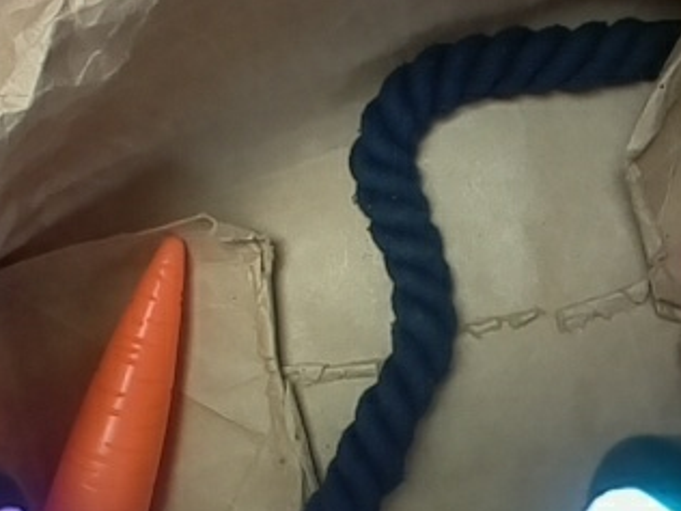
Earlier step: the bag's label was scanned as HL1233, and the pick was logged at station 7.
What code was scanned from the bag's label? HL1233
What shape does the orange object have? A long, tapered cone
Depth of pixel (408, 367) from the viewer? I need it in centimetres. 18.9 centimetres.
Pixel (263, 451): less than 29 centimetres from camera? Yes.
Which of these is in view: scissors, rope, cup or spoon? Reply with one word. Rope
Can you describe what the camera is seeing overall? The view looks onto creased brown paper, like the inside of a paper bag. A thick dark blue twisted rope curves across it, and a shiny orange carrot-like object lies at the lower left. Parts of what looks like the gripper show at the bottom corners.
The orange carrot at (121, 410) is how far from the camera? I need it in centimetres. 19.5 centimetres.
